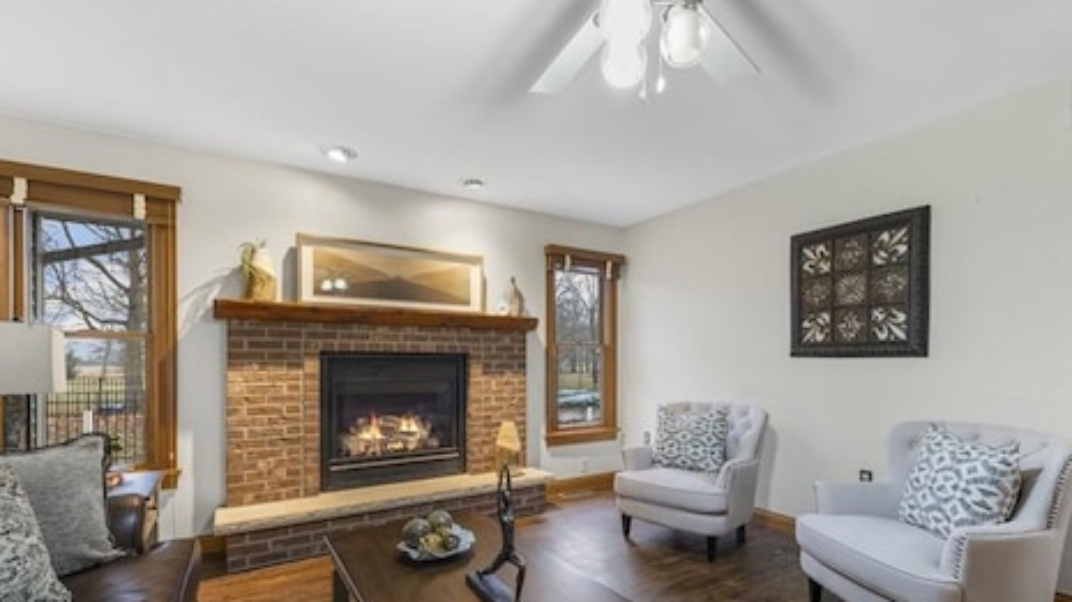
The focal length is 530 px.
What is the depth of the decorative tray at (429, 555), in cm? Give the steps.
Endpoints: (400, 557), (474, 535)
True span ≈ 25.7 cm
Span in pixels = √((474 - 400)² + (557 - 535)²) = 77 px
Distance from the camera = focal length · true span / span in pixels = 530 · 25.7 / 77 = 176.9 cm
